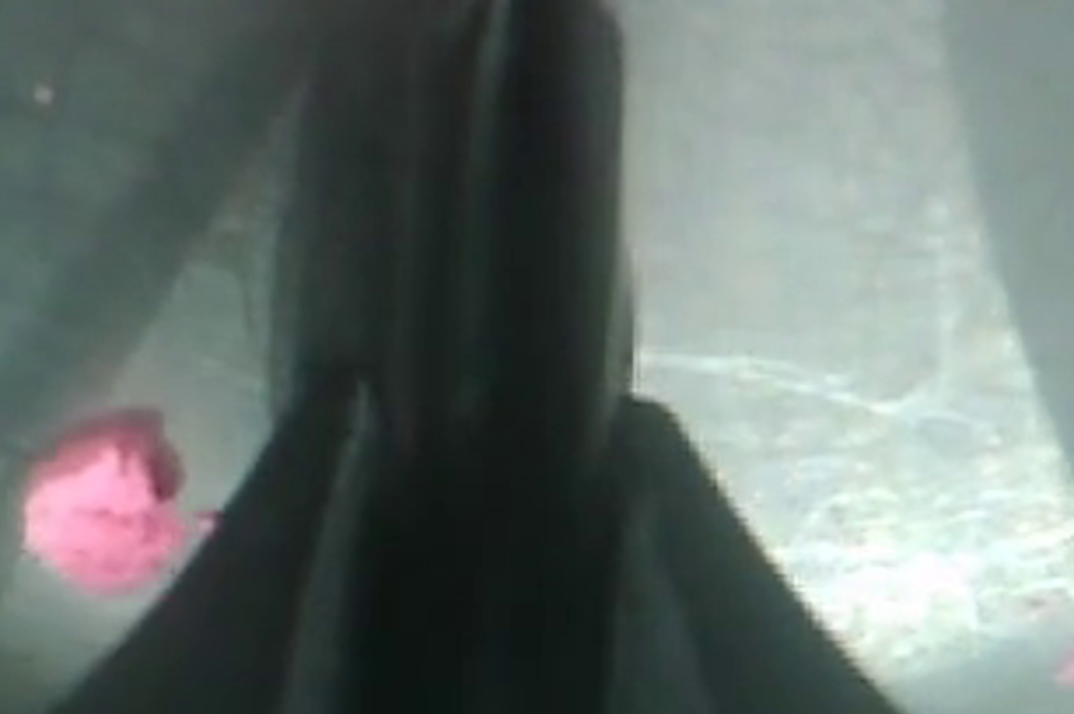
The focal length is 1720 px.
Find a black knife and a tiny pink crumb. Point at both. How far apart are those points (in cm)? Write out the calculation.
Black knife: pixel (547, 99), depth ~ 10.5 cm
Tiny pink crumb: pixel (110, 502), depth ~ 11.6 cm
Difference across the image ~ 3.9 cm
Depth difference = 11.6 - 10.5 = 1.1 cm
Straight-line distance = sqrt(difference across the image**2 + depth difference**2) = sqrt(3.9**2 + 1.1**2) = 4.1 cm
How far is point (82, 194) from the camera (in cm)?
10.7
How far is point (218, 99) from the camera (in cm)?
10.6
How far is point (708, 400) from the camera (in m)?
0.12
